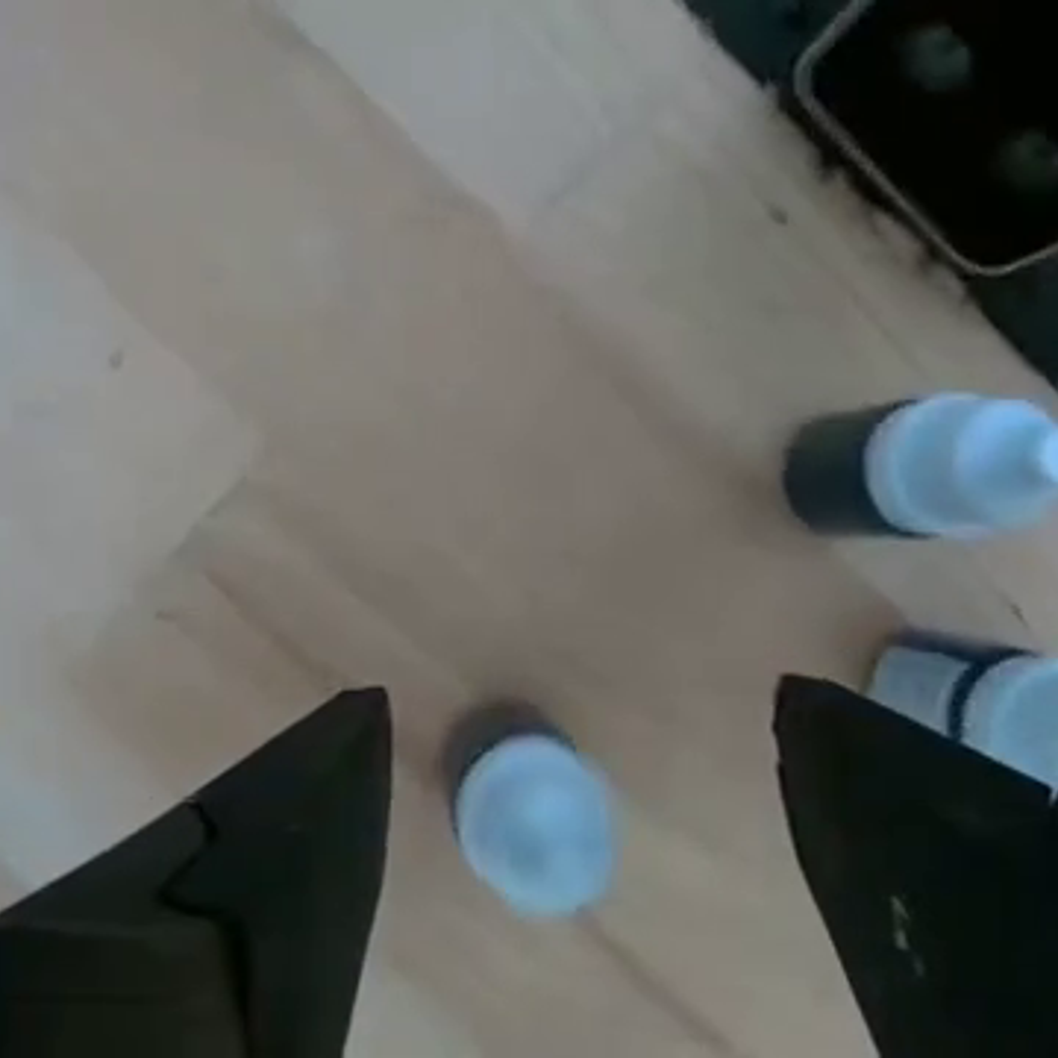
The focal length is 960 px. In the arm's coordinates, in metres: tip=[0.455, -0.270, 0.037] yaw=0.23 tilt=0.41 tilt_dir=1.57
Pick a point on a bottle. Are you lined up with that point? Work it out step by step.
Bottle: at (533, 818)
Going straight down, the gripper lands at: (536, 678)
Offset right in the image: about -0.006 m
Offset up in the image: about -0.012 m
Image right, in the arm's axes = (cos(yaw), sin(yaw)) = (cos(0.23), sin(0.23)) = (0.974, 0.228)
Image up, in the arm's axes = (-sin(yaw), cos(yaw)) = (-0.228, 0.974)
Move = offset right * image right + offset up * image up = -0.006 * (0.974, 0.228) + (-0.012) * (-0.228, 0.974) = (-0.003, -0.013) m
Target = tip + move = (0.455, -0.270) + (-0.003, -0.013) = (0.452, -0.283) m
Length of the move = sqrt((-0.003)^2 + (-0.013)^2) = 0.013 m
Lined up (within 0.02 m)? 0.013 < 0.02, so yes
